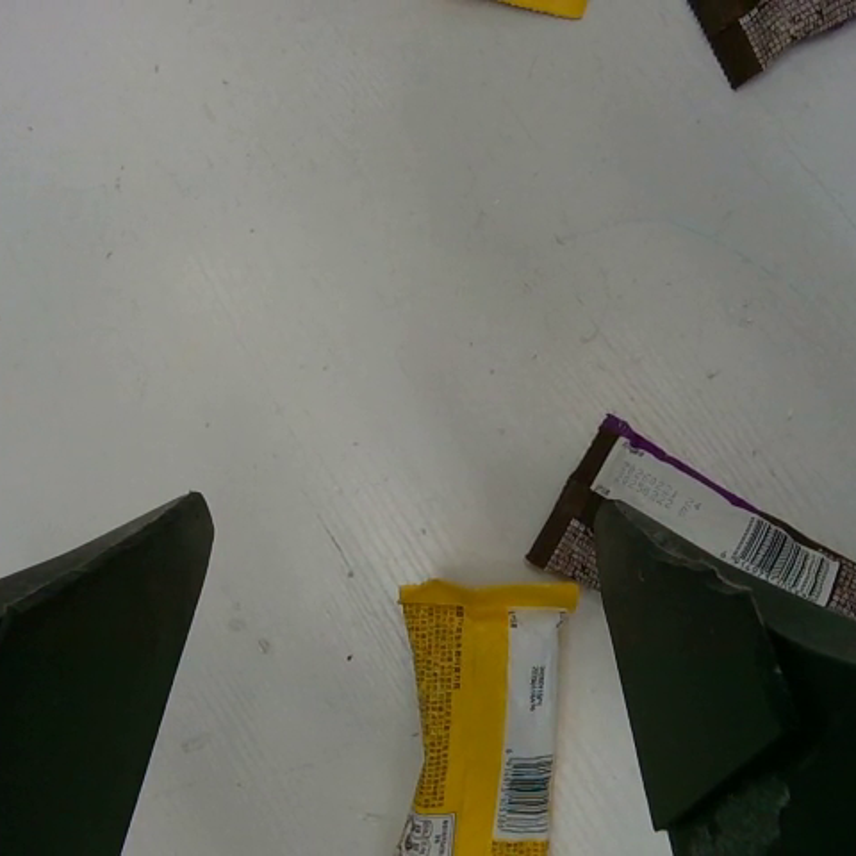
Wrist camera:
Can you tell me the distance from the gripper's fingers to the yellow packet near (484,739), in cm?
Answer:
~12.8 cm
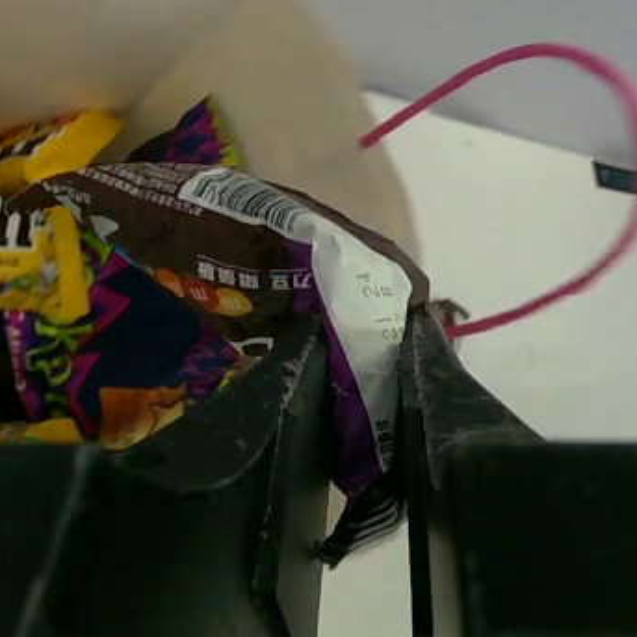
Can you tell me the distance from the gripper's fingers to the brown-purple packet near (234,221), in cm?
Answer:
~3.6 cm
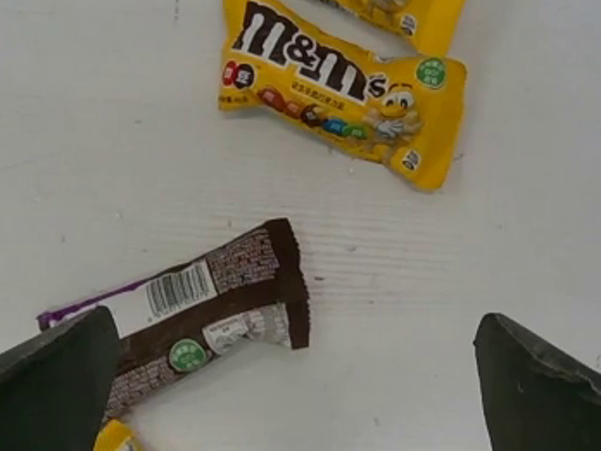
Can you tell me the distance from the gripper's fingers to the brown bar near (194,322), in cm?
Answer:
~16.0 cm
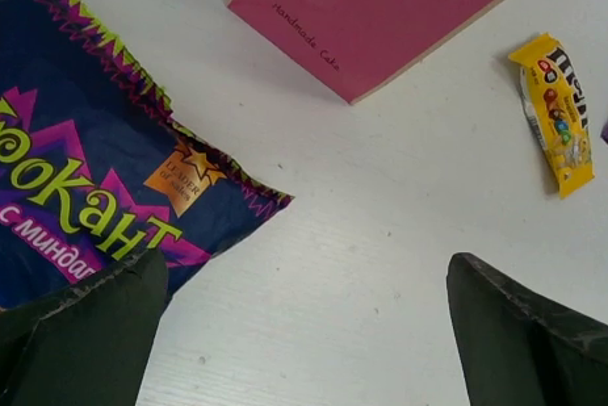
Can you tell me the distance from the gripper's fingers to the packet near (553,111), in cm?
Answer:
~36.1 cm
